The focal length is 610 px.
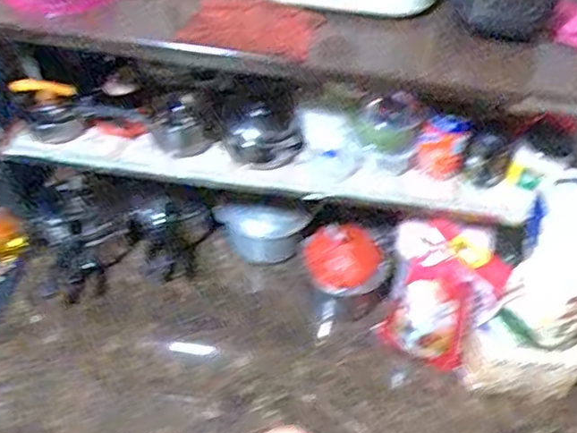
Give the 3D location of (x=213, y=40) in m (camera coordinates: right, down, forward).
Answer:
(-0.158, -0.372, 1.292)

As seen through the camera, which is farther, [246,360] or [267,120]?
[246,360]

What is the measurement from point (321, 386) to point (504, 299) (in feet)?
1.75

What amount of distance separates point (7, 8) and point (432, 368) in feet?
4.44

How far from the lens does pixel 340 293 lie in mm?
1648

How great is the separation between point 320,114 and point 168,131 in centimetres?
38.3

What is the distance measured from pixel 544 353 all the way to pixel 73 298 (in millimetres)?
1289

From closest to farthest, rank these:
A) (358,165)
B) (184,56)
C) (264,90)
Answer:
(184,56) < (264,90) < (358,165)

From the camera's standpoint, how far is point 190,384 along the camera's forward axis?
5.415ft

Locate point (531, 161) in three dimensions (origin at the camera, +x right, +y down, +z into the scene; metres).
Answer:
(0.612, -0.138, 1.492)

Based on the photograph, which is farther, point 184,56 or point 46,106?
point 46,106

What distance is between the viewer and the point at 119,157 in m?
1.55

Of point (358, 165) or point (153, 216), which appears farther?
point (153, 216)

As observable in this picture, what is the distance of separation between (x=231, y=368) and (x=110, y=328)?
0.37 metres

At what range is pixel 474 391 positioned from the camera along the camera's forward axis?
1644mm

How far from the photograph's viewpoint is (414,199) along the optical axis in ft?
5.31

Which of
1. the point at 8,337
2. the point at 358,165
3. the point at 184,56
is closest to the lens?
the point at 184,56

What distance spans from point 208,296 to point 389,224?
568 mm

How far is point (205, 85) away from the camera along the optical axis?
1.53 metres

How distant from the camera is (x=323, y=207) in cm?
168.6

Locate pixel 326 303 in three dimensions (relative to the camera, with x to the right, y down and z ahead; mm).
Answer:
(111, 254, 1772)

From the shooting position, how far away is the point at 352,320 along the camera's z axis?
5.867ft

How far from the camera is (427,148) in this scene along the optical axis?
5.000ft
